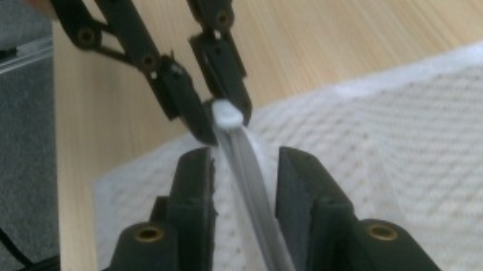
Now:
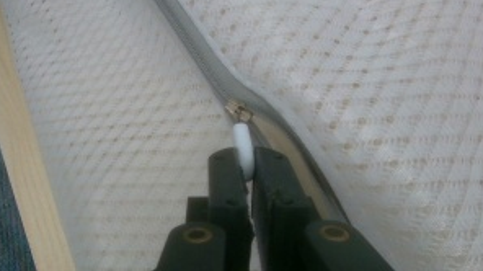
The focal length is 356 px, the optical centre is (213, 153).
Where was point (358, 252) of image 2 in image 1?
on the gripper
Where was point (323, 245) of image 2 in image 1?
on the gripper
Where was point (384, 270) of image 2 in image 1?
on the gripper
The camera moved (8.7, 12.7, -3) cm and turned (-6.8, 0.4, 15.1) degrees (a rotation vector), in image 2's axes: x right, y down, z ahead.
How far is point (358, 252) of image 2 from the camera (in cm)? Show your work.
Same point in image 1: it moves with the camera, so can't triangulate
Depth ≈ 6.4 cm
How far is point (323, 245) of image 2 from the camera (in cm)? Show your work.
Same point in image 1: it moves with the camera, so can't triangulate
Depth ≈ 6.6 cm
